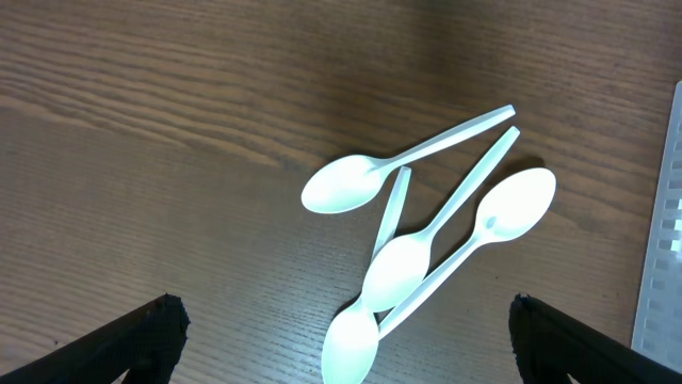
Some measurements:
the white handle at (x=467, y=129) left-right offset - right by 9 cm
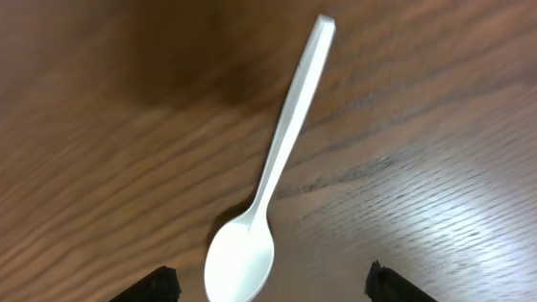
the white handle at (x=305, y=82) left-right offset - right by 2 cm
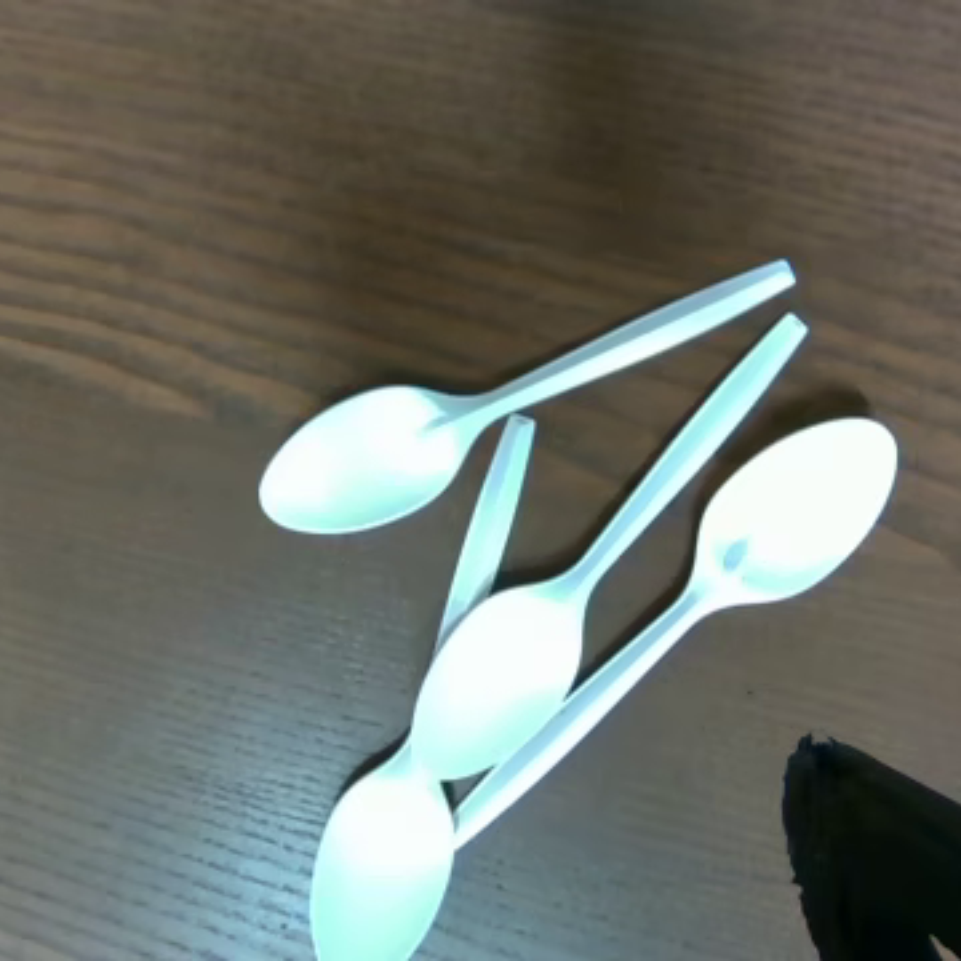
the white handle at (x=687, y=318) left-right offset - right by 9 cm
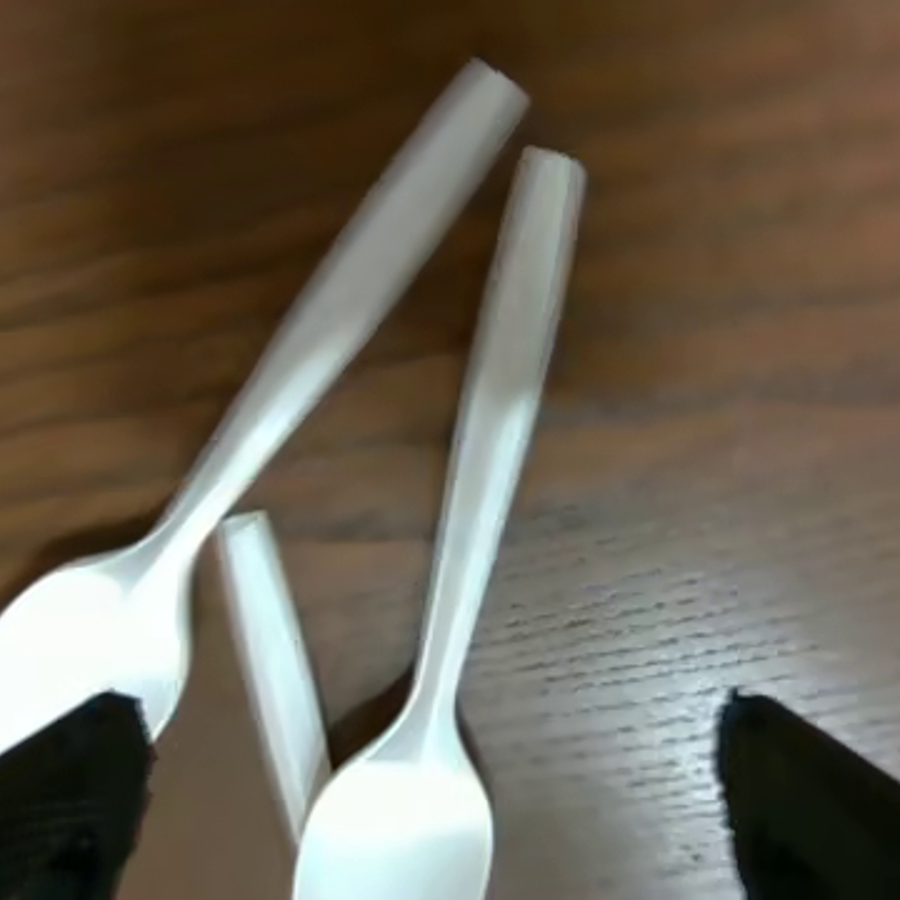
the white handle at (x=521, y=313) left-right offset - right by 2 cm
